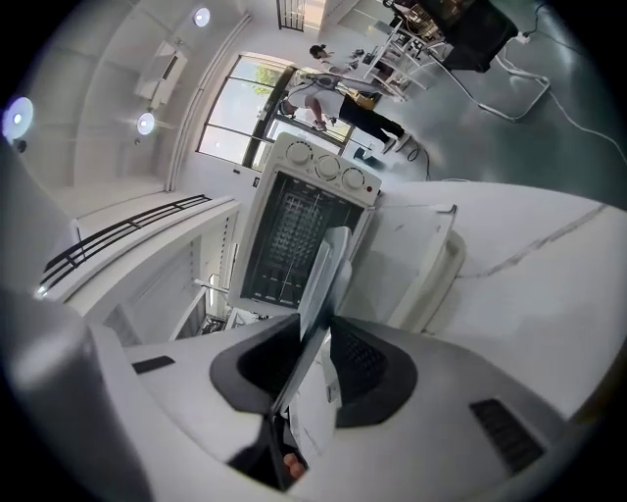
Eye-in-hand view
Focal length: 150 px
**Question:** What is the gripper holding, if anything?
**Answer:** It is holding a thin, flat, pale object, possibly a plate seen edge-on, between its black fingertips.

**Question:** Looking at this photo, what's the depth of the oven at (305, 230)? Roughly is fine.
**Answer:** Close to 0.4 meters.

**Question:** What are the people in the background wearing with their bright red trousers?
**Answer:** No red trousers are visible; the clearly seen trousers are black.

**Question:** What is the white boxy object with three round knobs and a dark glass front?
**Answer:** It is a toaster oven.

